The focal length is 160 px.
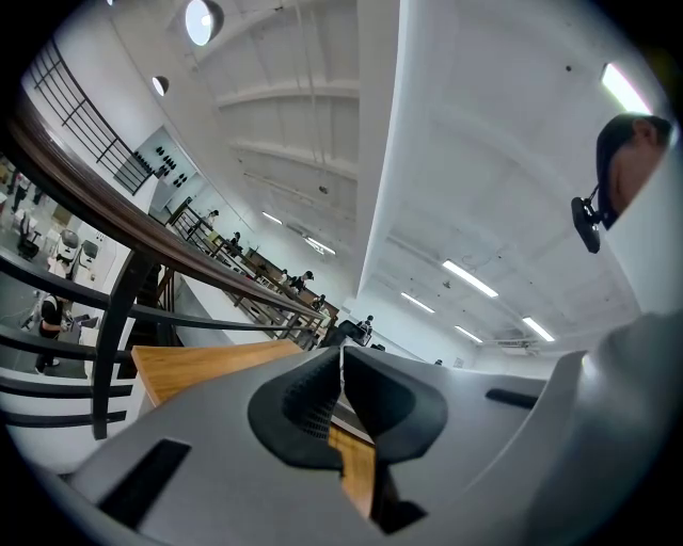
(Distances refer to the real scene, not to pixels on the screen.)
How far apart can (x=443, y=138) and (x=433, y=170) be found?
0.502 metres

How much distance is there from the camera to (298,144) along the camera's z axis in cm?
294.0

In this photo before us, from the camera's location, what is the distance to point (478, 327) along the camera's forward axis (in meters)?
4.291

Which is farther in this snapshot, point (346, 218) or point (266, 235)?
point (266, 235)

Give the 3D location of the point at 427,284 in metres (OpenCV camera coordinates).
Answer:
(2.638, 0.447, 4.393)

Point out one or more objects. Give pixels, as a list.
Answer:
- dark railing [108,207]

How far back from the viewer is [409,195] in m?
2.577

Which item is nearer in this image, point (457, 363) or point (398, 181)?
point (398, 181)

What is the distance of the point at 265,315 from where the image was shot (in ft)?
9.156

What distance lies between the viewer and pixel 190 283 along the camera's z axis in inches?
102.31

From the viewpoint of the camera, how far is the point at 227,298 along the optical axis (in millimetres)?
2891

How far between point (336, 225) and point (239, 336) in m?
3.757

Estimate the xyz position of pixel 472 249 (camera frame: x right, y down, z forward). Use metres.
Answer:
(2.589, -0.388, 2.579)

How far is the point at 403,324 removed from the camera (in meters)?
5.151

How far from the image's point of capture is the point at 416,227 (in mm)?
3083

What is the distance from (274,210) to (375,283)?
467.3cm

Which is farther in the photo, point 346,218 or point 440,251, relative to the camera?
point 346,218

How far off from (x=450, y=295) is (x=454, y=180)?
135.44 inches
